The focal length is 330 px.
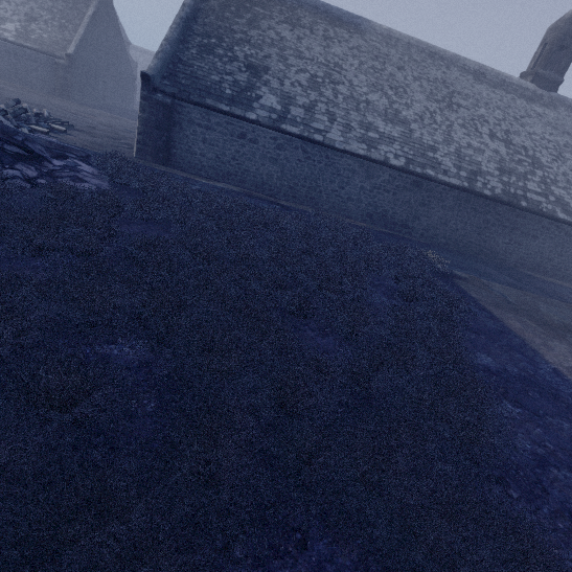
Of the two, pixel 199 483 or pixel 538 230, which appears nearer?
pixel 199 483

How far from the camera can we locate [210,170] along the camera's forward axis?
15.6 m

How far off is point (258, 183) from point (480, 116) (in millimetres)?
12489

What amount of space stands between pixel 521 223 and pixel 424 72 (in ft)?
30.9

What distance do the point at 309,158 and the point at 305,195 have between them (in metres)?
1.61

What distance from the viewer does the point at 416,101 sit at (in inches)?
687

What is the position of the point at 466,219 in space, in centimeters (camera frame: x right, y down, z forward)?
(894, -328, 1697)

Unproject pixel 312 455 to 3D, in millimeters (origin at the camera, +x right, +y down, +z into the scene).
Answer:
(269, 1762, 3390)

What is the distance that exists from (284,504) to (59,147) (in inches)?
508

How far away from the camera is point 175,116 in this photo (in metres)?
14.6

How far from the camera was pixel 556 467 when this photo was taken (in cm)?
448

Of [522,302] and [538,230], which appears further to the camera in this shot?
[538,230]

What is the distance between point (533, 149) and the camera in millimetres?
18508

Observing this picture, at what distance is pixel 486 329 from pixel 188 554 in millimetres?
8540

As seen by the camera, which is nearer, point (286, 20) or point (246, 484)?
point (246, 484)

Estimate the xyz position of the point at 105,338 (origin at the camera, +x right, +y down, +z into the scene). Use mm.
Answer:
(-2149, 625, 3896)

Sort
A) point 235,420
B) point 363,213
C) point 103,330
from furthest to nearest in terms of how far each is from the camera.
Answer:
point 363,213, point 103,330, point 235,420

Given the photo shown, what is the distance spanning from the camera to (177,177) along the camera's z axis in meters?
13.9

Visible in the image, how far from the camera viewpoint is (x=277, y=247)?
27.1ft

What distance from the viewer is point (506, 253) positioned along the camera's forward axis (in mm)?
17814

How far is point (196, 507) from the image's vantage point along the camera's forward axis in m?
2.39

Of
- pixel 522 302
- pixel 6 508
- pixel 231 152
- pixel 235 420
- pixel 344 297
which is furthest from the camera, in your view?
pixel 231 152

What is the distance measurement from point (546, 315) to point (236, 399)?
12.2 meters
